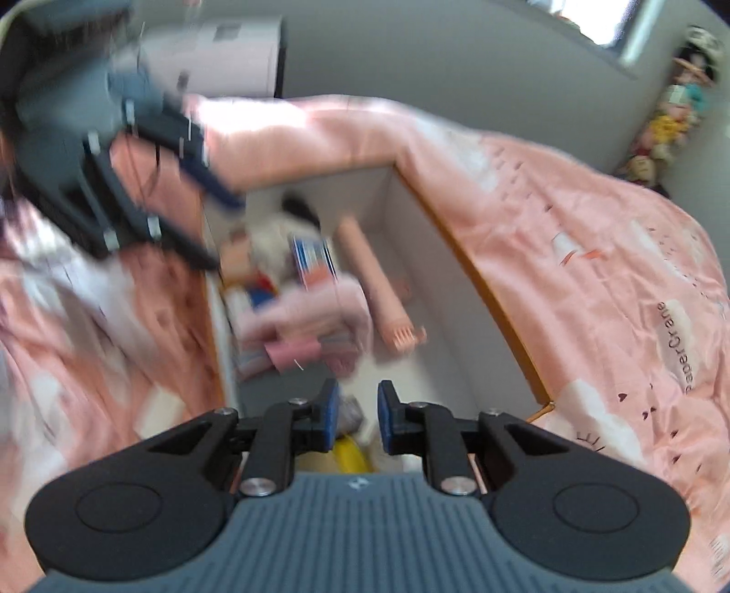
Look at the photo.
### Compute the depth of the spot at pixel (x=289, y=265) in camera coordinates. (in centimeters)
I'd say 33.0 cm.

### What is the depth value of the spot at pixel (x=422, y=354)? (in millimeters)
The depth is 343 mm.

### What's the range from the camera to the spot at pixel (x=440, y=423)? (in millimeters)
That's 86 mm.

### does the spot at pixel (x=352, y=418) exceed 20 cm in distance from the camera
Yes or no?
Yes.

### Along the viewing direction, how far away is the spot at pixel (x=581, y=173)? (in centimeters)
Somewhere near 63.9 cm.

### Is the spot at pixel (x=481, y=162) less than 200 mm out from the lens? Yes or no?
No.

